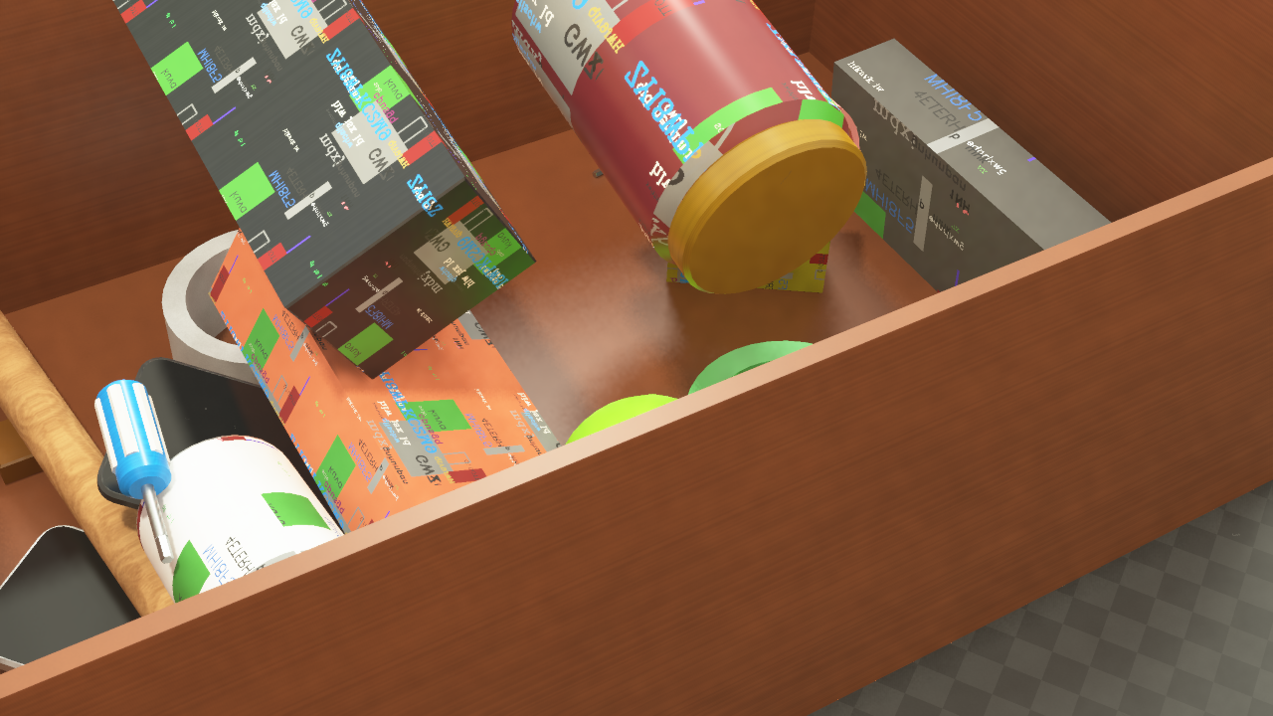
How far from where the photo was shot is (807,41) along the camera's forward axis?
1055mm

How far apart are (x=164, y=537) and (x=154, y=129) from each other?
11.16 inches

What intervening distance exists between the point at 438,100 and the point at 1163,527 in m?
0.432

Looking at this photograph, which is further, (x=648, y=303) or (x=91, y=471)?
(x=648, y=303)

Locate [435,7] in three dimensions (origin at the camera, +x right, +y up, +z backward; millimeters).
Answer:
(-103, 180, -891)

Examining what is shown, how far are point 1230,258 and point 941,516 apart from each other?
148 millimetres

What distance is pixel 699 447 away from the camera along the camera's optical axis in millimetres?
556

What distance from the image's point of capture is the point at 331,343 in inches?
25.95

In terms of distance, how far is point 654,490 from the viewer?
1.832 feet

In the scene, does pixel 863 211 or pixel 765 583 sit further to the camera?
pixel 863 211

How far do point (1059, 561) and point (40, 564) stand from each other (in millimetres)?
443

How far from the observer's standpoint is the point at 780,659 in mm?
680

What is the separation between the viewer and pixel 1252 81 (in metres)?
0.757

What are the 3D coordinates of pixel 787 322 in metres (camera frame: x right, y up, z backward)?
(0.077, 0.018, -0.890)

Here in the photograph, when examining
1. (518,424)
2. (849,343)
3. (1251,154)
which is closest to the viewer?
(849,343)

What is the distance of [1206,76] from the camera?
78.0cm

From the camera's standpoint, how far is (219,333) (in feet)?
2.849

